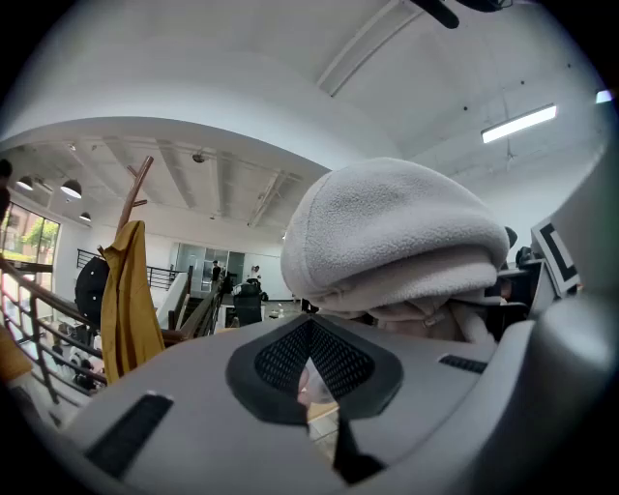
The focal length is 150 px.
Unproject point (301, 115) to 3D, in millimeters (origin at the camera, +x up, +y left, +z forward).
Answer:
(1056, 74, 943)

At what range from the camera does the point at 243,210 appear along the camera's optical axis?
5.012 metres

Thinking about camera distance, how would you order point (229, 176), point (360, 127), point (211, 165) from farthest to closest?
point (229, 176), point (211, 165), point (360, 127)

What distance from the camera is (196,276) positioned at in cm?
541.2

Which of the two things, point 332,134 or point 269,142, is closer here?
point 269,142

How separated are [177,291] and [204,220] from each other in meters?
3.004

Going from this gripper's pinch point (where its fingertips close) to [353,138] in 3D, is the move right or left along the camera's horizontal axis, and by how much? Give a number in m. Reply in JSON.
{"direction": "right", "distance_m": 0.434}

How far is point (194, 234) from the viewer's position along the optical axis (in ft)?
16.392

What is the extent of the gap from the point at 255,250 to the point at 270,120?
232.57 inches

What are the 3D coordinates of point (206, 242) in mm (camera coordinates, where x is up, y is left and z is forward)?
(155, 4262, 5241)

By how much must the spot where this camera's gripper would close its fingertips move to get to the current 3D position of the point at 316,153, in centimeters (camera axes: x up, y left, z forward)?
(74.5, -3.9, 86.7)

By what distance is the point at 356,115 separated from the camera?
1.317m

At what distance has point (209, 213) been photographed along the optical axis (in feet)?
17.059

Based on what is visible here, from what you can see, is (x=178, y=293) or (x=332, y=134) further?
(x=178, y=293)

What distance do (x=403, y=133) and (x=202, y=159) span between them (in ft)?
9.944

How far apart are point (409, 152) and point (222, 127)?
9.080 feet

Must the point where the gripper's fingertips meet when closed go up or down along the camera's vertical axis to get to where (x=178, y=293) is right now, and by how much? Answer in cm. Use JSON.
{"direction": "down", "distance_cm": 146.3}

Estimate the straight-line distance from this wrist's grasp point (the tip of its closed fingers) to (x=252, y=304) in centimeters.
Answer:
216.4

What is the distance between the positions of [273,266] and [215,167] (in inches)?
182.70

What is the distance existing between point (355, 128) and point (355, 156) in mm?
426

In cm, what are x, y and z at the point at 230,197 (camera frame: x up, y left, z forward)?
(152.6, 251.5, 414.0)

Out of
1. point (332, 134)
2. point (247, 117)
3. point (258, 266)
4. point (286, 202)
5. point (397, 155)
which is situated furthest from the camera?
point (258, 266)

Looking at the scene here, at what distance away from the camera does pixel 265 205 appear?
13.548 ft

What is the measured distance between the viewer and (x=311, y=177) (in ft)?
3.651

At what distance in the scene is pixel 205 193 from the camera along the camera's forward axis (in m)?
3.896

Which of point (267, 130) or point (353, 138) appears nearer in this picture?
point (267, 130)

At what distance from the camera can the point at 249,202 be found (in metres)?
4.430
